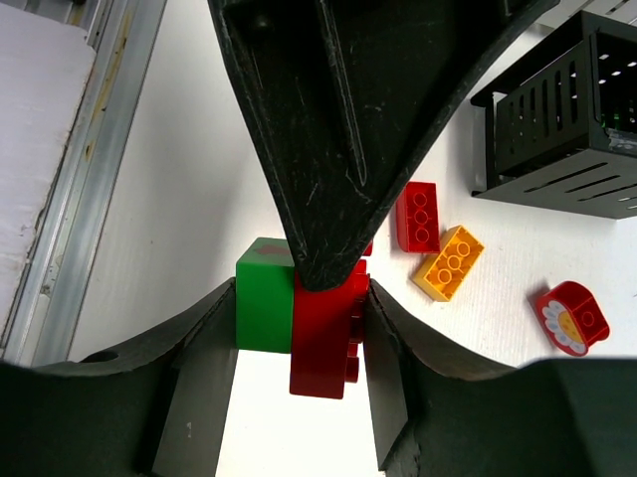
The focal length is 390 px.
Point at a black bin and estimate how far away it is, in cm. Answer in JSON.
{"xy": [567, 129], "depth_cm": 28.6}
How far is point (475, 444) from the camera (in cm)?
5.1
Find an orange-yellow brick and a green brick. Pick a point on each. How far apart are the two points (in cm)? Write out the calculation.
Orange-yellow brick: at (448, 262), depth: about 34.1 cm
Green brick: at (264, 298), depth: about 12.6 cm
Offset across the image: about 13.1 cm
Depth offset = 34.1 - 12.6 = 21.5 cm
Straight-line distance = sqrt(offset across the image^2 + depth offset^2) = sqrt(13.1^2 + 21.5^2) = 25.2 cm
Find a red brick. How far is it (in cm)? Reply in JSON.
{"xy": [323, 343], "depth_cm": 12.9}
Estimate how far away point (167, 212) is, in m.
0.31
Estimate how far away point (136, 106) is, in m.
0.32
